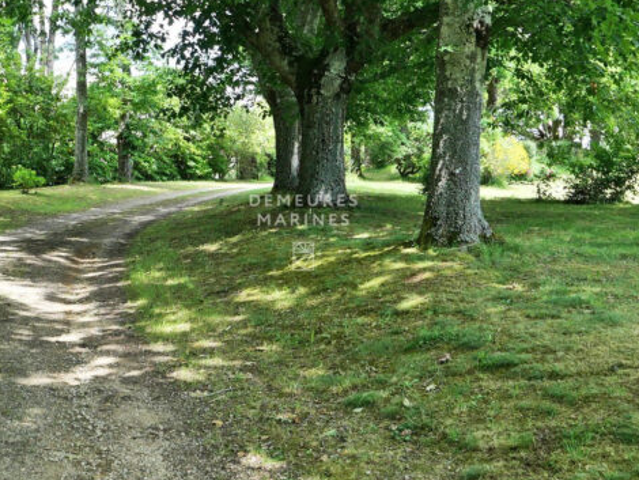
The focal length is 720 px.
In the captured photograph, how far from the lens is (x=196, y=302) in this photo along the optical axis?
9.61 meters

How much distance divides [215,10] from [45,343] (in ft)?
30.6

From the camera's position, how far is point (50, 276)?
11526mm

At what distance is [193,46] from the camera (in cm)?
1650

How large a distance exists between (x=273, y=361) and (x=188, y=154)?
3598 cm

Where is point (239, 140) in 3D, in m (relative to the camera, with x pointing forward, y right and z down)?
(44.74, -5.00, -6.22)

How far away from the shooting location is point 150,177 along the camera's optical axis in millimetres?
41123

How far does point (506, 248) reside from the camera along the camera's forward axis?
401 inches

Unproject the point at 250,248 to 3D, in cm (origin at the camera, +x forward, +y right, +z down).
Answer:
(1248, -120, 14)

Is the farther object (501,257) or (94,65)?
(94,65)

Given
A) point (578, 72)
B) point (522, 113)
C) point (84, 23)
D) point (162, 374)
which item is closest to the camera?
point (162, 374)

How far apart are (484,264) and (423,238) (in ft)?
3.59

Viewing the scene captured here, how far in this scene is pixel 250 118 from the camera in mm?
44210

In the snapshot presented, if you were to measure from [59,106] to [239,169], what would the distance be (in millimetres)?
20407

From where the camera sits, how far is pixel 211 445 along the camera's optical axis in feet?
17.4

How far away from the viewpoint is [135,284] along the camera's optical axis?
428 inches

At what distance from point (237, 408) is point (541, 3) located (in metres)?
6.14

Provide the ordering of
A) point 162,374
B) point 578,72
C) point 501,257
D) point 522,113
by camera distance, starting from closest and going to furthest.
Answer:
1. point 162,374
2. point 501,257
3. point 578,72
4. point 522,113

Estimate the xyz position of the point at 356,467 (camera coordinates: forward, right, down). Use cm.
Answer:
(486, 25, 153)

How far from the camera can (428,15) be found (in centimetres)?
1342

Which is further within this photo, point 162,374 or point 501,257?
point 501,257

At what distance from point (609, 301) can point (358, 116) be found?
15356 mm

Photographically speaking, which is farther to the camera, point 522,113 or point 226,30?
point 522,113
